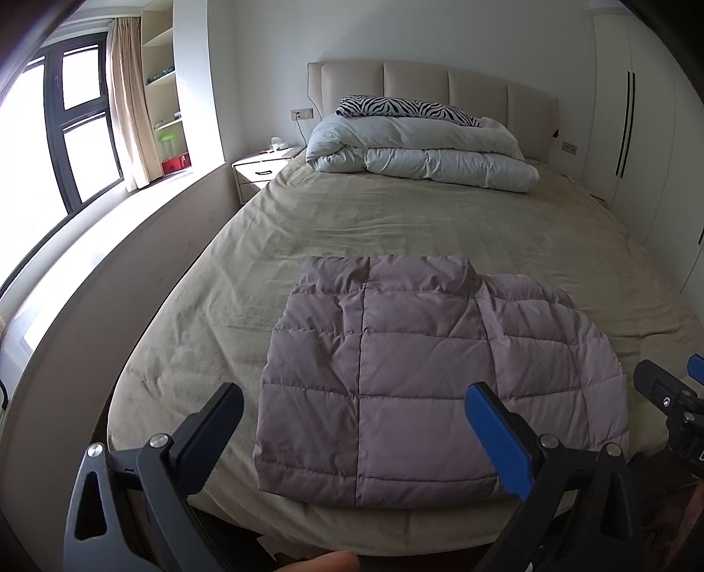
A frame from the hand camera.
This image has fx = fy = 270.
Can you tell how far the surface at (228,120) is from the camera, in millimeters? 1536 mm
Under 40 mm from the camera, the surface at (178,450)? no
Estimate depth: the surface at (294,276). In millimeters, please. 519 mm
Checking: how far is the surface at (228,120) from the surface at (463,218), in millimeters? 1891 mm
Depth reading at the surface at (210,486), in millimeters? 234 mm
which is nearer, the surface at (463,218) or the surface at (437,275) the surface at (437,275)
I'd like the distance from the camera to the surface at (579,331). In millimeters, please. 298 mm
